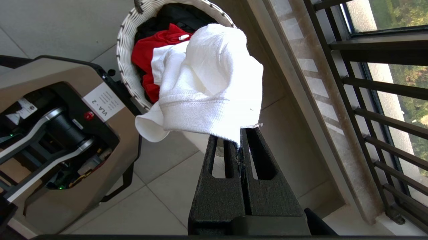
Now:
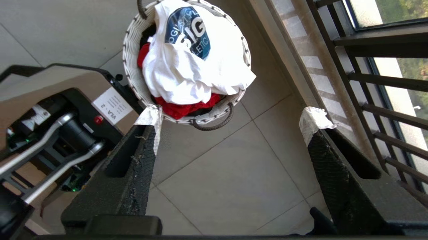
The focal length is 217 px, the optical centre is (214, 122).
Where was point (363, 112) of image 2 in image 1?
[356, 116]
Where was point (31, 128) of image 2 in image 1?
[16, 123]
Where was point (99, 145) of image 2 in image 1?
[89, 142]
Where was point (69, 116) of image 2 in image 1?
[57, 111]
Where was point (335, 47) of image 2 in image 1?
[331, 50]
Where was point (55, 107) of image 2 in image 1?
[42, 101]
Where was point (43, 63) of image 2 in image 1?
[30, 54]
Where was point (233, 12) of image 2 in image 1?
[231, 11]
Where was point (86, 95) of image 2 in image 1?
[76, 90]
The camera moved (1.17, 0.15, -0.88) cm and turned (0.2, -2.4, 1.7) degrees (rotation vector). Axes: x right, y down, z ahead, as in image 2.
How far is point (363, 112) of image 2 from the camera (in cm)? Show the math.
In image 1: (356, 116)
Lens distortion: small
With the camera's turn undone = (356, 116) rotated by (-0.2, 2.4, -1.7) degrees = (369, 112)
Parallax in x = 369 - 363 = 6 px, too small to triangulate
Depth by eye ≈ 77.0 cm
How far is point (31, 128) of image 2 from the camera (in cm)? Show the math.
In image 1: (16, 123)
Lens distortion: small
With the camera's turn undone = (16, 123) rotated by (-0.2, 2.4, -1.7) degrees = (32, 129)
Parallax in x = 32 - 31 = 1 px, too small to triangulate
Depth by eye ≈ 80.6 cm
